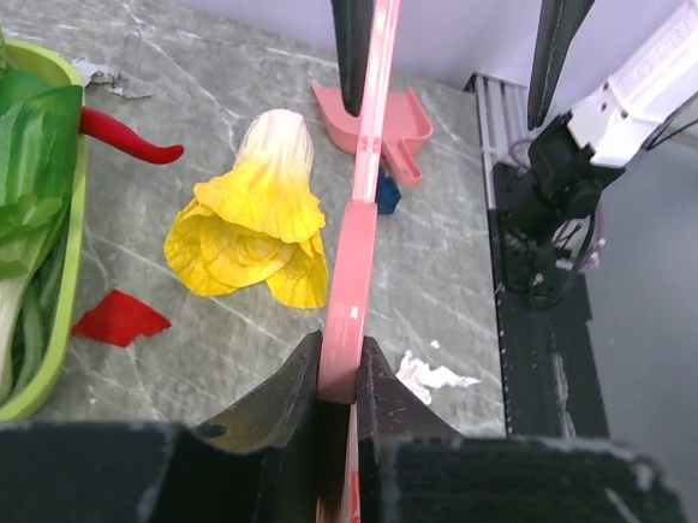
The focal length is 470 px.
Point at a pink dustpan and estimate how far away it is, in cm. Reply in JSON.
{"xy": [407, 126], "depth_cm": 62.2}
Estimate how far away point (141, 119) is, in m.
0.506
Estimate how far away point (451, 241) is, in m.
0.549
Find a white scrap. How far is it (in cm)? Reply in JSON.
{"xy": [418, 378], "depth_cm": 42.6}
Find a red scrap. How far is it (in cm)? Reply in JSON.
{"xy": [121, 318], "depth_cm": 39.5}
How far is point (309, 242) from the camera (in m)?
0.404
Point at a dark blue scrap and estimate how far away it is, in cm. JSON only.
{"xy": [386, 192], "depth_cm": 53.5}
